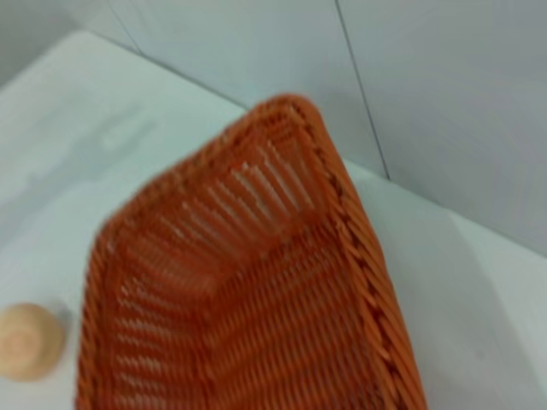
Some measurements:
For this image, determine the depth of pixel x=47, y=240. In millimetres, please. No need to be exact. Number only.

510

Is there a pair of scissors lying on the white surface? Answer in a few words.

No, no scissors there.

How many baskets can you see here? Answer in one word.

One

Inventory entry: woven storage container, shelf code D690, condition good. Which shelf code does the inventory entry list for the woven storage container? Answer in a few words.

D690

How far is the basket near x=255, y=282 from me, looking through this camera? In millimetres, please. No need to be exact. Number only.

390

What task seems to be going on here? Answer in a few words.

Perhaps moving something into or out of the basket

